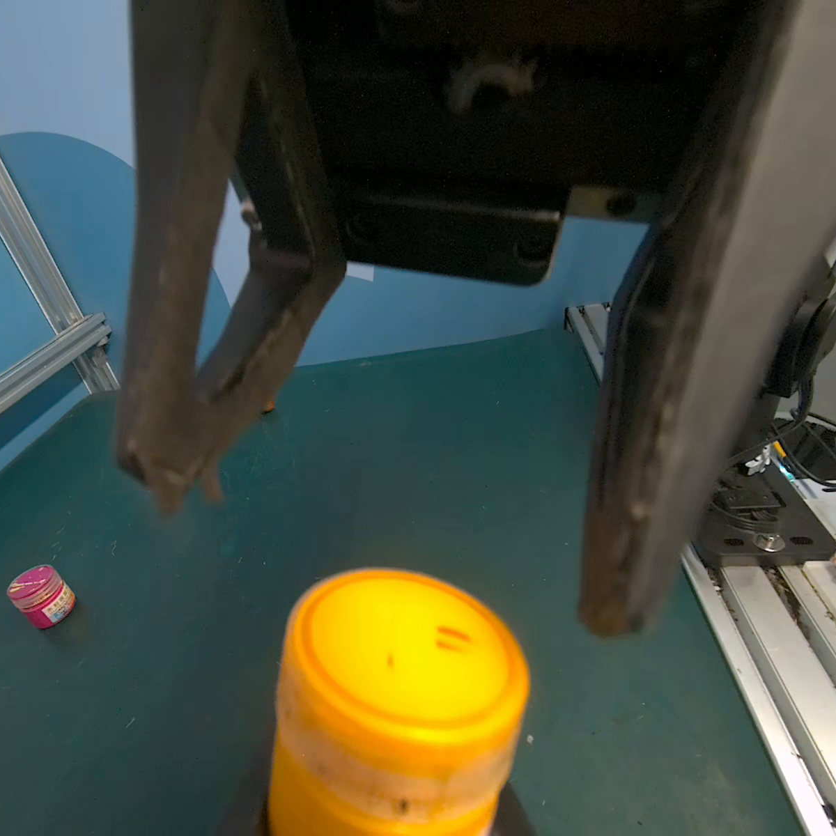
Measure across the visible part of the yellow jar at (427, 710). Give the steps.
True size: about 3.2 cm
Endpoints: (276, 698), (521, 718)
Size in pixels = sqrt((521 - 276)^2 + (718 - 698)^2) = 246 px
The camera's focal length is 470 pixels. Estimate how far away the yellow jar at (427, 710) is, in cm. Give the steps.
Depth = focal length * true size / size in pixels = 470 * 3.2 / 246 = 6.1 cm
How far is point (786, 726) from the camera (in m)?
0.222
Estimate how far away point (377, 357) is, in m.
0.603
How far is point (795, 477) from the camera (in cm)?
33.0
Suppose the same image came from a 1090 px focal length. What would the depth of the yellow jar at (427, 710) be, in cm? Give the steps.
Depth = focal length * true size / size in pixels = 1090 * 3.2 / 246 = 14.2 cm
